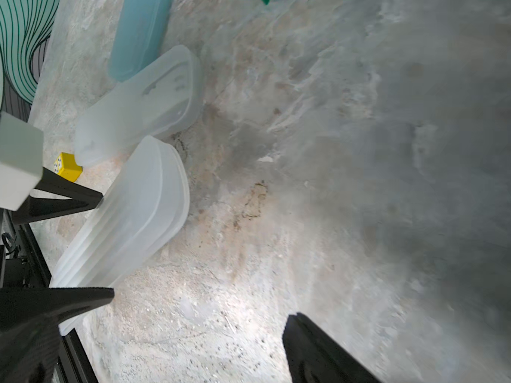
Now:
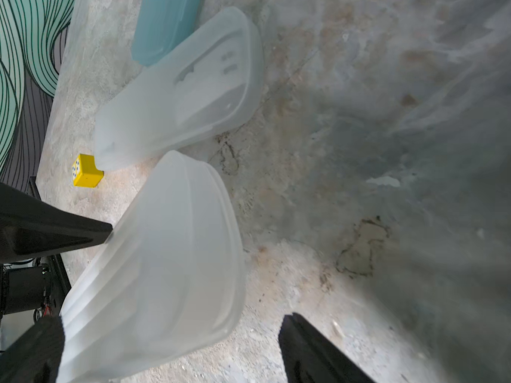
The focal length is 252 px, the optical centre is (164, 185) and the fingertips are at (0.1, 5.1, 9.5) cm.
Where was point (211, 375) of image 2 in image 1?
[167, 308]
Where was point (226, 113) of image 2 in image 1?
[177, 117]
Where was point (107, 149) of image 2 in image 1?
[87, 147]
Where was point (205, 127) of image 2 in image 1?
[164, 128]
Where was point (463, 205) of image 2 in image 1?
[299, 169]
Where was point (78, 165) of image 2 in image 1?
[60, 162]
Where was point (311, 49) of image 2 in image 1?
[230, 77]
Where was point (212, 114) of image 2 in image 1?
[168, 118]
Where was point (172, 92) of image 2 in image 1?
[140, 102]
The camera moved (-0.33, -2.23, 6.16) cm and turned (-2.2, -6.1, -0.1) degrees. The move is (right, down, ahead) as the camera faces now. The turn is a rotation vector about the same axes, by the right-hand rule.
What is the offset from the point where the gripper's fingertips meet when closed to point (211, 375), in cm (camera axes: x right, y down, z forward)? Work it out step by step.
Match in image 1: (167, 308)
Lens distortion: small
Corrected for the turn = (167, 308) rotated by (2.2, 6.1, 0.1) degrees = (193, 297)
Shift in y = 297 - 375 = -78 px
Pixels from centre = 297 - 185 = 112 px
Depth = (focal length * move down - pixels from centre * move ahead) / shift = (252 * (-2.23) - 112 * 6.16) / (-78) = (-561.96 - 689.92) / (-78) = -1251.88 / (-78) = 16.0 cm
Right of the camera: about 2.9 cm
Down from the camera: about 11.3 cm
Offset = (right, down, depth) - fingertips = (2.9, 11.3, 16.0) - (0.1, 5.1, 9.5) = (2.8, 6.2, 6.5) cm
Between the fingers? no
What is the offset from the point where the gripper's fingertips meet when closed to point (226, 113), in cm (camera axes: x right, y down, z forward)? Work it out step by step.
Match in image 1: (177, 117)
Lens distortion: small
Corrected for the turn = (177, 117) rotated by (2.2, 6.1, 0.1) degrees = (205, 106)
Shift in x = 205 - 226 = -21 px
Pixels from centre = 205 - 164 = 41 px
Depth = (focal length * move right - pixels from centre * move ahead) / shift = (252 * (-0.33) - 41 * 6.16) / (-21) = (-83.16 - 252.56) / (-21) = -335.72 / (-21) = 16.0 cm
Right of the camera: about 3.9 cm
Down from the camera: about -4.3 cm
Offset = (right, down, depth) - fingertips = (3.9, -4.3, 16.0) - (0.1, 5.1, 9.5) = (3.8, -9.4, 6.5) cm
Between the fingers? no
